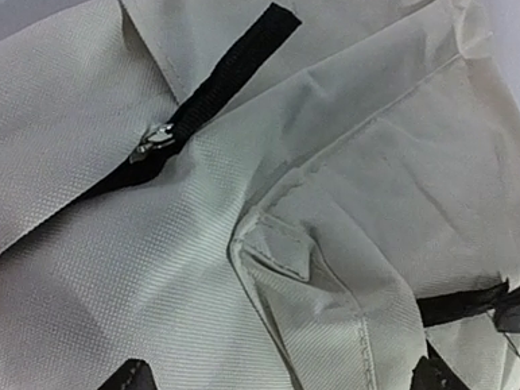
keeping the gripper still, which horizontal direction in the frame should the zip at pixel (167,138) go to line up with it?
Right.

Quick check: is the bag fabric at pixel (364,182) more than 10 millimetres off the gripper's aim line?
Yes.

